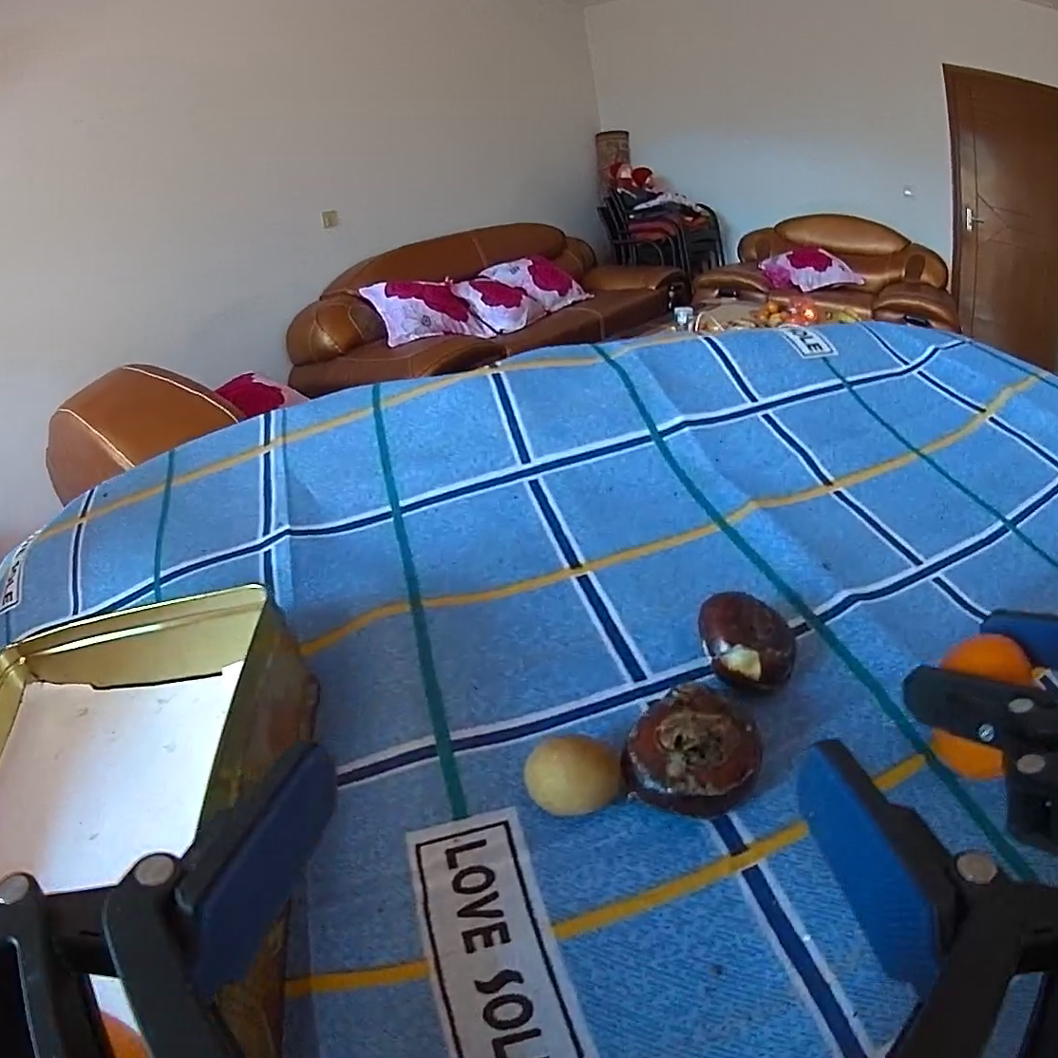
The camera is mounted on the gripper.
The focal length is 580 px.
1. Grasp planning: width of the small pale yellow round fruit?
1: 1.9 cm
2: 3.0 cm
2
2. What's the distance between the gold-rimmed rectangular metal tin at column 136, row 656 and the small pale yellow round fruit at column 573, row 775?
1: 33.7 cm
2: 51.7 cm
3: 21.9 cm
3
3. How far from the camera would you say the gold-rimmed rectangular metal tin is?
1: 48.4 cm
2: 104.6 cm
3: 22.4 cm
3
